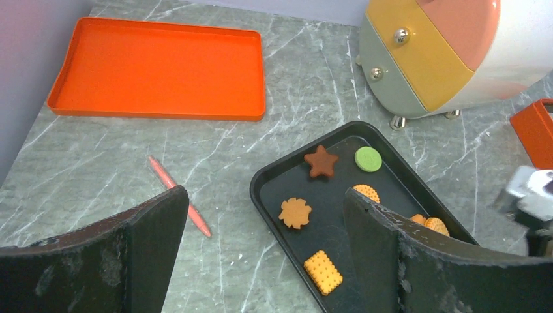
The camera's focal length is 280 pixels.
### Of the star and the green round, which would the gripper's fingertips have to travel farther to reach?
the green round

### To place the star at the baking tray located at (147, 68), which direction across the image would it travel, left or right?
left

